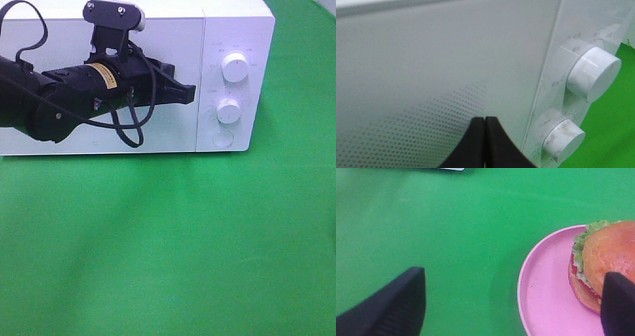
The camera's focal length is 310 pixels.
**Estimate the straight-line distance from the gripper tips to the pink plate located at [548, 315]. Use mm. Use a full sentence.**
Right now, the pink plate located at [548, 315] is 258 millimeters from the gripper tips.

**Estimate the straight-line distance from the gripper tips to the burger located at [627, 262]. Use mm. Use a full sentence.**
Right now, the burger located at [627, 262] is 215 millimeters from the gripper tips.

